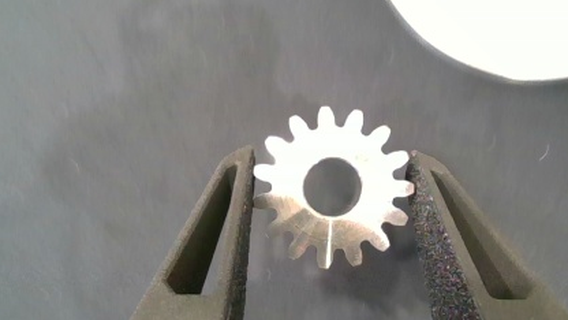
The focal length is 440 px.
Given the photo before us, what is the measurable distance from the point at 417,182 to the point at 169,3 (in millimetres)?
142

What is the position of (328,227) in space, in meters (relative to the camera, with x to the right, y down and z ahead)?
(0.011, 0.017, 0.111)

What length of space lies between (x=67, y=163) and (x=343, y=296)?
0.434 feet

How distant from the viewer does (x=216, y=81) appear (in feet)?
0.634

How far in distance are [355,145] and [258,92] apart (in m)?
0.089

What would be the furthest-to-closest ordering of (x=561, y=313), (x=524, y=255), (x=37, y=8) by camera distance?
(x=37, y=8) > (x=524, y=255) > (x=561, y=313)

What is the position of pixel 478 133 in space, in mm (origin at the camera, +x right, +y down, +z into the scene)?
(81, -11, 183)

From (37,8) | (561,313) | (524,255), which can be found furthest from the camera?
(37,8)

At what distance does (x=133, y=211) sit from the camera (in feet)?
0.627

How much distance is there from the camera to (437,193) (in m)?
0.100

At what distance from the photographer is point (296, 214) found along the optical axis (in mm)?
111

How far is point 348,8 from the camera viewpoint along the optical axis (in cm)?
19.2

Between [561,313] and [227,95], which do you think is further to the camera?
[227,95]

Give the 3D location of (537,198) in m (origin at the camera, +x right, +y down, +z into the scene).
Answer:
(0.104, 0.016, 0.178)

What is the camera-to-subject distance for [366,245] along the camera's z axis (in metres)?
0.181

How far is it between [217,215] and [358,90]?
10.8 centimetres

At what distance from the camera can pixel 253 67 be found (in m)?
0.193

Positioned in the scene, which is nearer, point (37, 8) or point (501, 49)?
point (501, 49)

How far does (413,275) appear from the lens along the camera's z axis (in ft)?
0.587

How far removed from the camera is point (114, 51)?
19.8cm

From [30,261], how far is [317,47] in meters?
0.156

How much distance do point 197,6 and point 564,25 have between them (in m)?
0.154

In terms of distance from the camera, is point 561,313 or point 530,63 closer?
point 561,313
